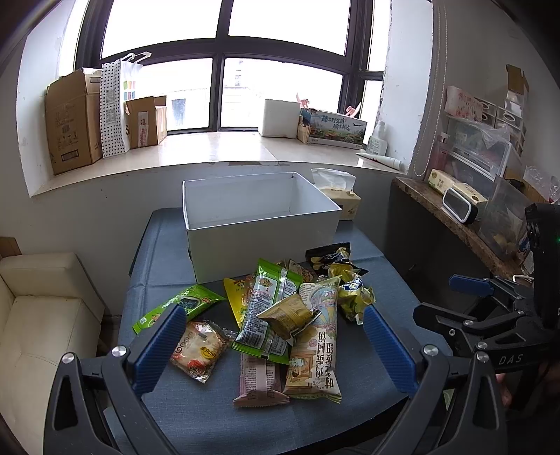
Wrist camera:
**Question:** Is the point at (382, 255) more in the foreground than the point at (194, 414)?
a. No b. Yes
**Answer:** a. No

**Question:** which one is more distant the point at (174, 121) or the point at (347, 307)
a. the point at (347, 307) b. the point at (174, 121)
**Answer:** b. the point at (174, 121)

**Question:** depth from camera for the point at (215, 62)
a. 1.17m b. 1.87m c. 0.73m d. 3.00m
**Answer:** c. 0.73m

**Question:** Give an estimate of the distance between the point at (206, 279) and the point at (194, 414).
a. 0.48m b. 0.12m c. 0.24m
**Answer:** c. 0.24m

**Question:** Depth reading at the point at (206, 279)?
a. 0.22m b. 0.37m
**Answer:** b. 0.37m

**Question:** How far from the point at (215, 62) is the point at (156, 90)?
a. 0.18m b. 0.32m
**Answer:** b. 0.32m

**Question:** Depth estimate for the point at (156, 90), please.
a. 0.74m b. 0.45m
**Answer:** a. 0.74m

